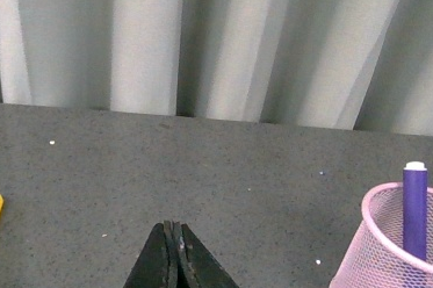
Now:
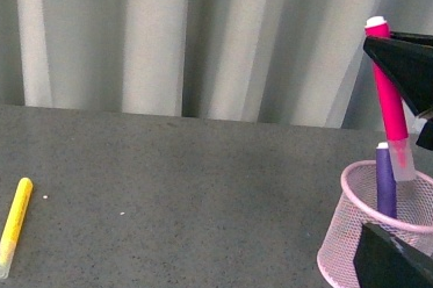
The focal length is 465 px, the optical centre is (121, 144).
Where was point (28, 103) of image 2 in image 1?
[5, 100]
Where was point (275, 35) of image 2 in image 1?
[281, 26]
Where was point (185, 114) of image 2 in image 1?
[179, 112]
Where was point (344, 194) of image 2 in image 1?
[364, 224]
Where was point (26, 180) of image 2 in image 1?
out of view
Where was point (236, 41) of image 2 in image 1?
[237, 33]
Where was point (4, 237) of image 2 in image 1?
out of view
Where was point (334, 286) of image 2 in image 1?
out of view
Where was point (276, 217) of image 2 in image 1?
[281, 240]
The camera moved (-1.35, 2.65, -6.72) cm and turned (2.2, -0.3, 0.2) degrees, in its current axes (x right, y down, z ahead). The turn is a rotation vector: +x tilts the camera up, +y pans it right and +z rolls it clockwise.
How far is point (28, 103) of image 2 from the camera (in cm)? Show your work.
Match in image 1: (5, 100)
Lens distortion: small
Corrected for the turn = (5, 100) rotated by (-2.2, 0.3, -0.2) degrees = (8, 118)
Parallax in x = 8 − 28 = -20 px
Pixels from centre = 8 − 121 = -113 px
Depth = (focal length × move right − pixels from centre × move ahead) / parallax = (465 × (-1.35) − (-113) × (-6.72)) / (-20) = (-627.75 − 759.36) / (-20) = -1387.11 / (-20) = 69.4 cm
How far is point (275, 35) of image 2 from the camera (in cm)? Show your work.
Match in image 1: (281, 26)
Lens distortion: small
Corrected for the turn = (281, 26) rotated by (-2.2, 0.3, -0.2) degrees = (282, 44)
Parallax in y = 44 − 35 = 9 px, too small to triangulate
Estimated depth ≈ 61.6 cm
